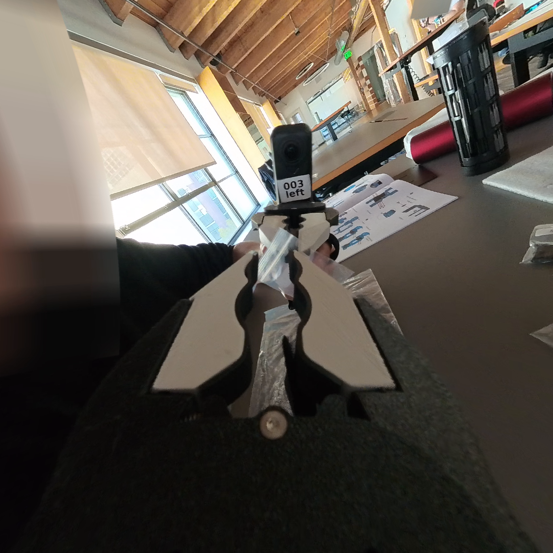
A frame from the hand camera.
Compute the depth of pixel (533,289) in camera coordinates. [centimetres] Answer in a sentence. Pixel (533,289) sits 18.4 centimetres from the camera.
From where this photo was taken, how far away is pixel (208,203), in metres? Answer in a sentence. The range from the camera to pixel (208,203) is 3.507 metres.
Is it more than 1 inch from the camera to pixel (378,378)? yes
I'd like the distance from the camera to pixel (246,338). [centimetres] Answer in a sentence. Along the camera's viewing axis, pixel (246,338) is 7.8 centimetres out.
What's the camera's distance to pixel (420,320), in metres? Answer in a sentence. From where the picture was taken, pixel (420,320) is about 0.219 metres away.
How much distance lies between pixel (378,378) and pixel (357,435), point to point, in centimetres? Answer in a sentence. distance from pixel (378,378) to pixel (357,435) is roughly 2.0 centimetres
